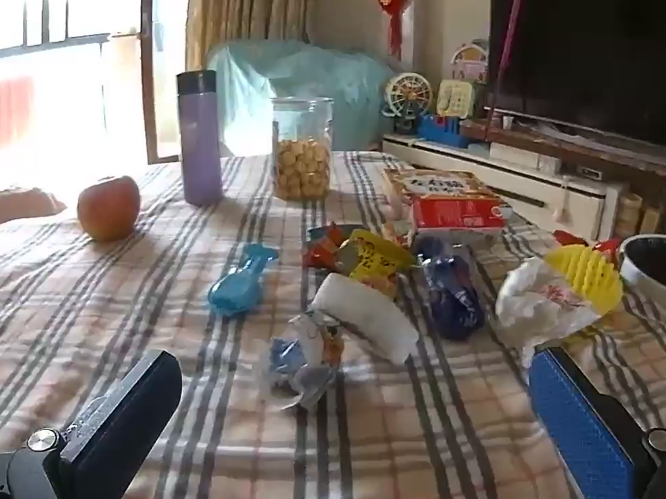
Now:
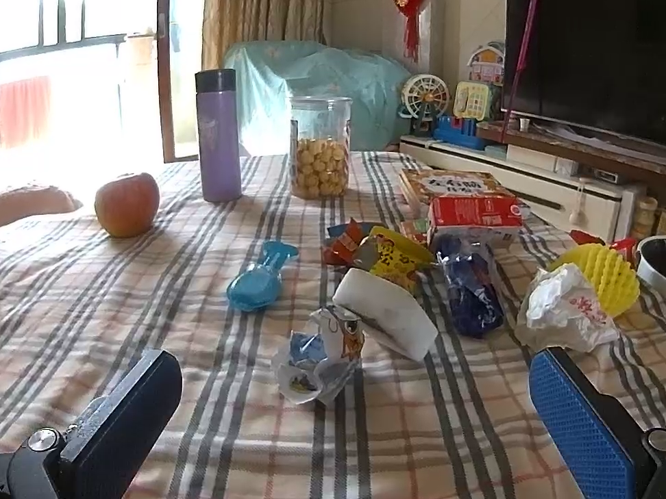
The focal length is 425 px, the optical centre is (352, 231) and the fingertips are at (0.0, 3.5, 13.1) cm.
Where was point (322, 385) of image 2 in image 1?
[303, 390]
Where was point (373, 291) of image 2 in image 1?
[352, 295]
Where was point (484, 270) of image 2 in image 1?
[465, 272]
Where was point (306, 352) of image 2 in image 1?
[286, 357]
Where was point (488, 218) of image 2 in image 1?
[469, 220]
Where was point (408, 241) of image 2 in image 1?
[388, 243]
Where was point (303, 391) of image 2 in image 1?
[285, 396]
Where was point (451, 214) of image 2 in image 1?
[433, 216]
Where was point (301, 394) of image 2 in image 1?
[282, 399]
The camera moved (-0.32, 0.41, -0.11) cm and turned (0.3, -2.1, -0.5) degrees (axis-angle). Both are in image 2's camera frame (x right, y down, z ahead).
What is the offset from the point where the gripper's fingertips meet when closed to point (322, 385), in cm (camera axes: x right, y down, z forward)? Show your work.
In image 1: (303, 390)
Lens distortion: small
Without the rotation = (303, 390) rotated by (-0.3, 2.1, 0.5) degrees = (317, 392)
Shift in y = 392 − 385 = 7 px, too small to triangulate
Depth by eye ≈ 23.6 cm
Right of the camera ≈ -1.7 cm
Down from the camera ≈ 9.0 cm
Offset = (right, down, depth) − fingertips = (-1.7, 9.0, 23.6) − (0.0, 3.5, 13.1) = (-1.7, 5.5, 10.5) cm
Between the fingers? no
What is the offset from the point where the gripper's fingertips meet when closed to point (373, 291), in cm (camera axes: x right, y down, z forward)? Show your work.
In image 1: (352, 295)
Lens distortion: small
Without the rotation = (352, 295) rotated by (-0.3, 2.1, 0.5) degrees = (367, 297)
Shift in x = 367 − 373 = -6 px, too small to triangulate
Depth by eye ≈ 25.1 cm
Right of the camera = (x − centre x) × depth / focal length = (373 − 352) × 25.1 / 425 = 1.2 cm
Down from the camera = (y − centre y) × depth / focal length = (291 − 231) × 25.1 / 425 = 3.5 cm
Offset = (right, down, depth) − fingertips = (1.2, 3.5, 25.1) − (0.0, 3.5, 13.1) = (1.2, 0.0, 12.0) cm
Between the fingers? no
